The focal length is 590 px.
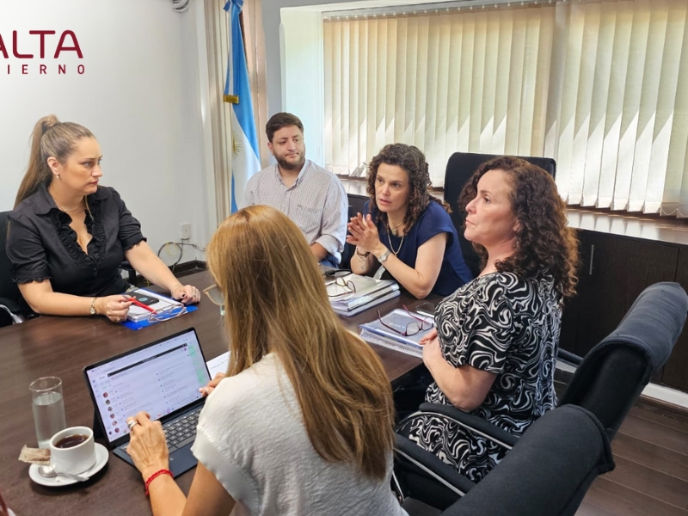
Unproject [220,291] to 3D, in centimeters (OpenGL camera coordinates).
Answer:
(-22, -6, -106)

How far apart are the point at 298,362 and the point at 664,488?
1.97 metres

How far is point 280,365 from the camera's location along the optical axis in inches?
38.3

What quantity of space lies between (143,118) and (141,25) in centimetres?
65

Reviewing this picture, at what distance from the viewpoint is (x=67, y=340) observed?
181 cm

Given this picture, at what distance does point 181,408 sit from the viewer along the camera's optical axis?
139cm

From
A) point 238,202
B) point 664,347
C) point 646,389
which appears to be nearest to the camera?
point 664,347

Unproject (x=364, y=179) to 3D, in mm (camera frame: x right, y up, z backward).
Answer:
(147, 575, -4327)

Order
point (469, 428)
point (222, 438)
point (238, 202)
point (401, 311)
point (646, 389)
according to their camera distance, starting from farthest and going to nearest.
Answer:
point (238, 202) > point (646, 389) > point (401, 311) > point (469, 428) > point (222, 438)

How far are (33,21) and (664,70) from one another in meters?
3.65

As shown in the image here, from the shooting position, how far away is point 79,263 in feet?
7.24

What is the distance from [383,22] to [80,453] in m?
3.51

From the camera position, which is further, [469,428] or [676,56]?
[676,56]

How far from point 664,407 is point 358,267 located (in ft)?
5.39

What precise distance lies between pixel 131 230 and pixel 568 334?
2187 mm

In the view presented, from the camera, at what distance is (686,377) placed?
274cm

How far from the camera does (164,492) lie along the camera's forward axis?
1.08 meters

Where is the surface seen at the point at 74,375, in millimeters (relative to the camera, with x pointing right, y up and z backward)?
(-724, -315, -1577)

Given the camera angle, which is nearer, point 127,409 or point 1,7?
point 127,409

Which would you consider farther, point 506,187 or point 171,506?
point 506,187

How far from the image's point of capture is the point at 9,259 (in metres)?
2.12

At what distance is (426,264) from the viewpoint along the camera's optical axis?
2.23 metres

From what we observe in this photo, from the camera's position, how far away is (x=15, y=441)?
1.28m
